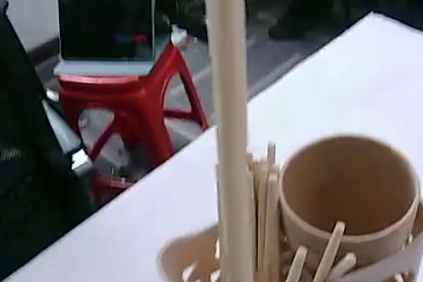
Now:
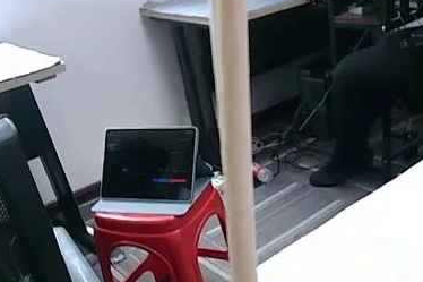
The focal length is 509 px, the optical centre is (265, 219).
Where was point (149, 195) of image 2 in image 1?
[110, 56]
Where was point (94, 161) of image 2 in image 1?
[45, 15]
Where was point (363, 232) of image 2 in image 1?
[312, 89]
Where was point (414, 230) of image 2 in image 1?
[355, 85]
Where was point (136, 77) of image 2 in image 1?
out of view
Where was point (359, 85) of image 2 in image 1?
out of view
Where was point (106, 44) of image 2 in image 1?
out of view
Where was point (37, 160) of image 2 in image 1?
out of view
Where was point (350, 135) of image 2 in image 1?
out of view
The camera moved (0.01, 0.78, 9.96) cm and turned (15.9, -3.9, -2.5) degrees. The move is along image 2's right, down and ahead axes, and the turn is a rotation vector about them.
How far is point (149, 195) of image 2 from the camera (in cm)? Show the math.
Same point in image 1: (110, 56)
Lens distortion: small
Corrected for the turn = (110, 56) rotated by (-15.9, 3.9, 2.5) degrees = (158, 199)
Parallax in x = 158 - 149 = 9 px, too small to triangulate
Estimated depth ≈ 125.6 cm
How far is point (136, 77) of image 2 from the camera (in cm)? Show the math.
Same point in image 1: out of view, so can't triangulate
Estimated depth ≈ 206.2 cm
